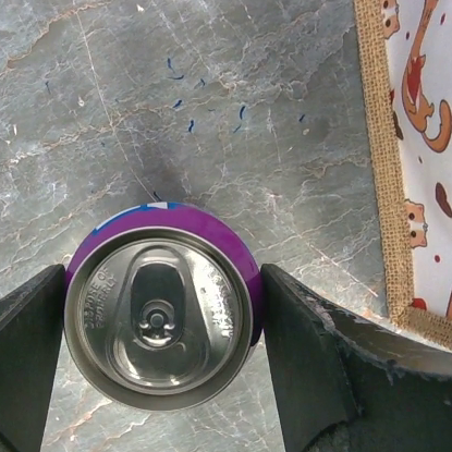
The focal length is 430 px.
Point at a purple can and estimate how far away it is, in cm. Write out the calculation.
Location: (163, 302)
Edges: (159, 410), (167, 203)
Span in the image = sqrt((167 - 159)**2 + (410 - 203)**2) = 207 px
True span ~ 6.1 cm
Depth = focal length * true span / span in the image = 430 * 6.1 / 207 = 12.7 cm
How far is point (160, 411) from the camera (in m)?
0.12
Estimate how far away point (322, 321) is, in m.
0.09
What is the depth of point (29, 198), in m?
0.23
